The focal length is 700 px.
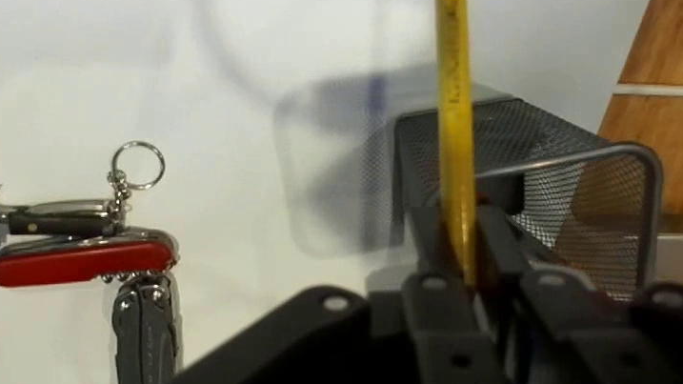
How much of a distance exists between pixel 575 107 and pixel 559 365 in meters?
0.294

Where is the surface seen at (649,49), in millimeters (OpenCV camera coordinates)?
(521, -243, 1191)

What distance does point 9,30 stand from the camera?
319 millimetres

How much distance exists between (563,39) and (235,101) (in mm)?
171

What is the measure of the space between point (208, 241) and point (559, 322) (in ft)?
0.950

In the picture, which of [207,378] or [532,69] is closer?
[207,378]

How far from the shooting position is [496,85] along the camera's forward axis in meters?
0.366

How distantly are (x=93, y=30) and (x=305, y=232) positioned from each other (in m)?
0.152

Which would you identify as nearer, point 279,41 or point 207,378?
point 207,378

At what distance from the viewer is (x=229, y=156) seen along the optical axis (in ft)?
1.193

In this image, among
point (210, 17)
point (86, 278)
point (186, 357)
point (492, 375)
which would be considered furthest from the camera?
point (186, 357)

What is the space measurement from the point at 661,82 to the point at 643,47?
0.255 feet

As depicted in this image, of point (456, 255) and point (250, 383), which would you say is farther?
point (456, 255)

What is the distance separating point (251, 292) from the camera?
40.2cm

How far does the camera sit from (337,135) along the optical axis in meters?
0.368

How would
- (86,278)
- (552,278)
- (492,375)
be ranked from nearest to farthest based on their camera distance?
(492,375) → (552,278) → (86,278)

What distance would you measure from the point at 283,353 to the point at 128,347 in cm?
30.6

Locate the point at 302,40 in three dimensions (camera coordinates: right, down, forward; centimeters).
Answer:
(-1.9, -7.5, 34.3)

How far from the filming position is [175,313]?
1.278ft

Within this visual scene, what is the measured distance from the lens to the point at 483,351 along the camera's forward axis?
0.334ft

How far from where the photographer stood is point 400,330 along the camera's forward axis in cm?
12.2

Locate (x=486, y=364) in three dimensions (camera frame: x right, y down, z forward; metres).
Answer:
(0.020, 0.024, 0.099)

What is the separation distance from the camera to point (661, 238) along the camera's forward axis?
1.208m
